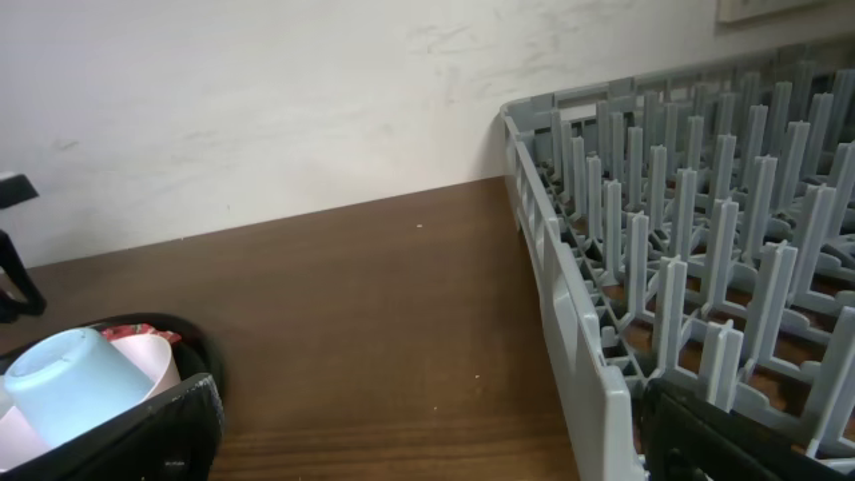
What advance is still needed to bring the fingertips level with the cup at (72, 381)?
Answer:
14.9 centimeters.
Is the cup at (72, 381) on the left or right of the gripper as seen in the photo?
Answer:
Left.
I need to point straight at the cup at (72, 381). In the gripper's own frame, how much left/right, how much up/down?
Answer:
Left by 23.7 centimeters; down by 13.6 centimeters.
